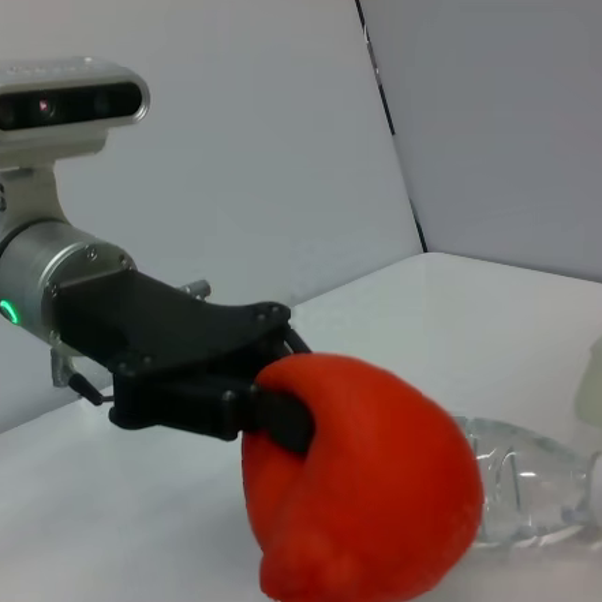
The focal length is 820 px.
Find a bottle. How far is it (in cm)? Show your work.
Pixel: (548, 492)
Edge pixels: (548, 438), (548, 542)
Span in the image = 542 − 438 = 104 px
Physical span ≈ 5.0 cm
Depth = focal length × physical span ÷ span in the image = 820 × 5.0 ÷ 104 = 39.4 cm
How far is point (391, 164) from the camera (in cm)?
86.8
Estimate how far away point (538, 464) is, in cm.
37.7
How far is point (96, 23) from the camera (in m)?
0.76
